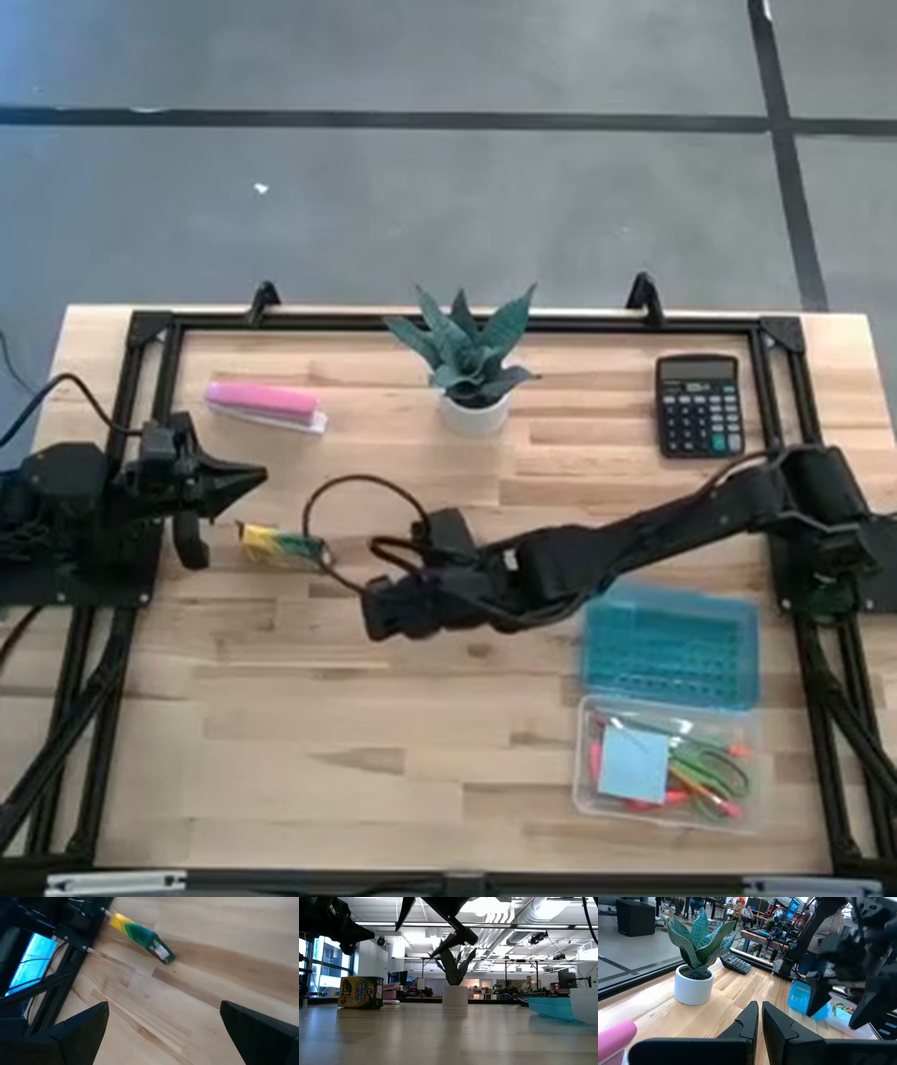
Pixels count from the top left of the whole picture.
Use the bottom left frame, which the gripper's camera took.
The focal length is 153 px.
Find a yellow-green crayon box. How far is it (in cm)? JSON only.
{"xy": [142, 936], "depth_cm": 21.8}
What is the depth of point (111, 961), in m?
0.351
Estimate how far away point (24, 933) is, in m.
0.588
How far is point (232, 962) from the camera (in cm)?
22.1
